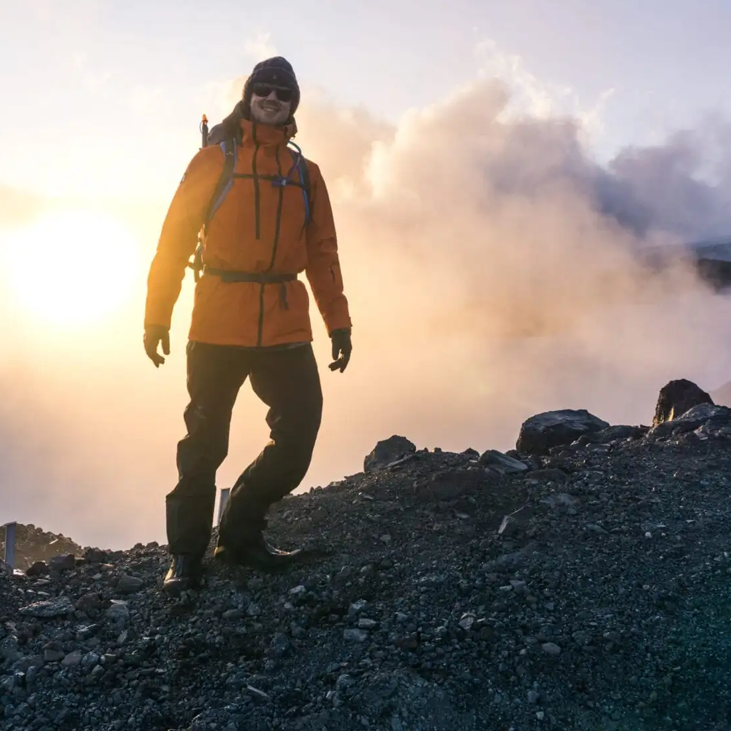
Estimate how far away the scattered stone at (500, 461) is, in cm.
602.7
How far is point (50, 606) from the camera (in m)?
4.242
